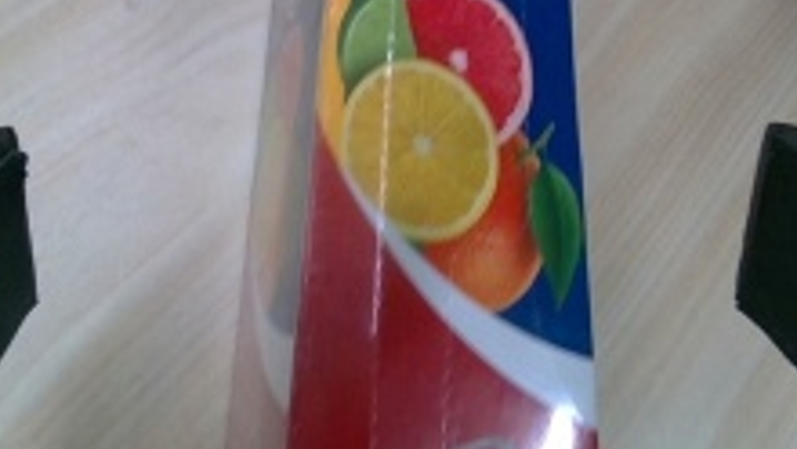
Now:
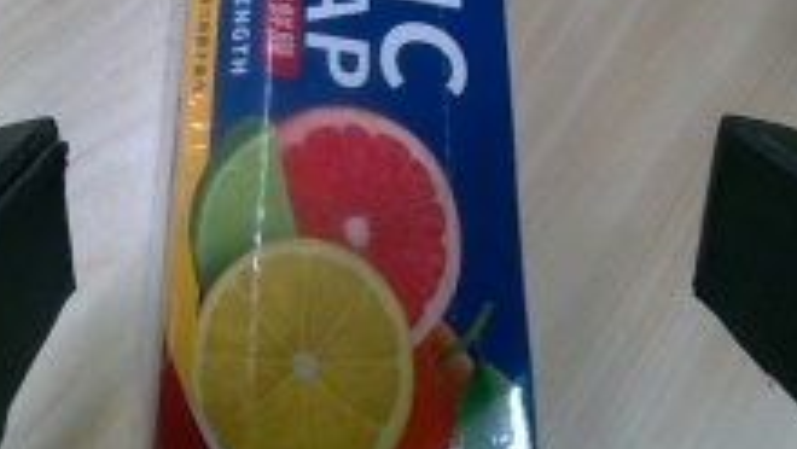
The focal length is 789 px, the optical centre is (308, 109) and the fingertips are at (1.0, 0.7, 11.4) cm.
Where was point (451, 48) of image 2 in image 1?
out of view
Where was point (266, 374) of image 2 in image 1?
[395, 147]
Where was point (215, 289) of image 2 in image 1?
[357, 88]
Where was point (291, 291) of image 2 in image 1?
[412, 94]
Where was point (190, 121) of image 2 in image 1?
out of view
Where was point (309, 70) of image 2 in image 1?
out of view
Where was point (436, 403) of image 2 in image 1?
[514, 187]
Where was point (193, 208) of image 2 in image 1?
[340, 32]
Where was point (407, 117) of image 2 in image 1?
out of view
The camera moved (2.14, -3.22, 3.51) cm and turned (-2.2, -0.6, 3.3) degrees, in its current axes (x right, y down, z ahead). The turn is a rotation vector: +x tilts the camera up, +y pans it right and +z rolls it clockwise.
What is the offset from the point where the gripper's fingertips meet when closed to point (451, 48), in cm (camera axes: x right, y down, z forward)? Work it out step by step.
Same point in image 1: out of view, so can't triangulate
Depth ~ 12.1 cm
Right of the camera = (x - centre x) * depth / focal length = (451 - 308) * 12.1 / 789 = 2.2 cm
Down from the camera = (y - centre y) * depth / focal length = (48 - 109) * 12.1 / 789 = -0.9 cm
Offset = (right, down, depth) - fingertips = (2.2, -0.9, 12.1) - (1.0, 0.7, 11.4) = (1.2, -1.6, 0.7) cm
Would closing now pinch that exact spot? maybe
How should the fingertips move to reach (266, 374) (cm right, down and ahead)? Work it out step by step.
Same point in image 1: (395, 147)
Lens distortion: small
With the camera's turn undone = (395, 147) rotated by (2.2, 0.6, -3.3) degrees = (404, 111)
Disparity in y = 111 - 374 = -263 px
Pixels from centre = 111 - 109 = 2 px
Depth = (focal length * move down - pixels from centre * move ahead) / disparity = (789 * (-3.22) - 2 * 3.51) / (-263) = (-2540.58 - 7.02) / (-263) = -2547.6 / (-263) = 9.7 cm
Right of the camera = (x - centre x) * depth / focal length = (266 - 308) * 9.7 / 789 = -0.5 cm
Down from the camera = (y - centre y) * depth / focal length = (374 - 109) * 9.7 / 789 = 3.3 cm
Offset = (right, down, depth) - fingertips = (-0.5, 3.3, 9.7) - (1.0, 0.7, 11.4) = (-1.5, 2.6, -1.7) cm
Would closing now pinch that exact spot? no
